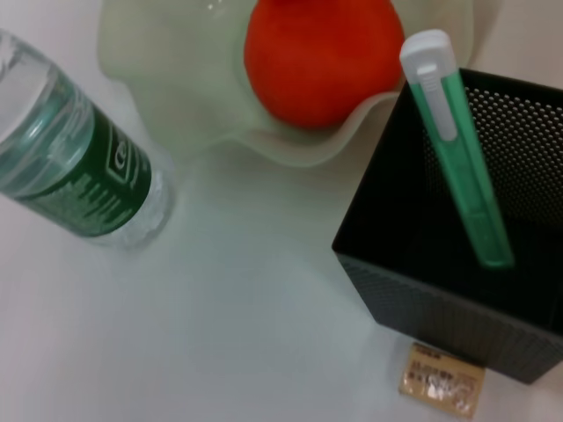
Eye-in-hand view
What is the distance between the small tan eraser seen at (442, 379) and the spot at (417, 106), measured point to point? Measure in mm. Number only. Answer: 116
What is the distance between the spot at (156, 209) and the spot at (271, 368), measured point to point? Measure in mm. Number only. Answer: 108
What is the distance between the spot at (310, 290) and the spot at (361, 408), measured point to point? Measure in mm. Number only. Answer: 60
What is the distance between the spot at (422, 304) and the spot at (465, 181), measured point to point? Measure in mm. Number only. Answer: 53
Which is the closer of the two, the spot at (310, 290) or the spot at (465, 181)? Answer: spot at (465, 181)
How far away from the viewer does the small tan eraser seen at (442, 379) sit? Measure in mm. Number only. Answer: 228
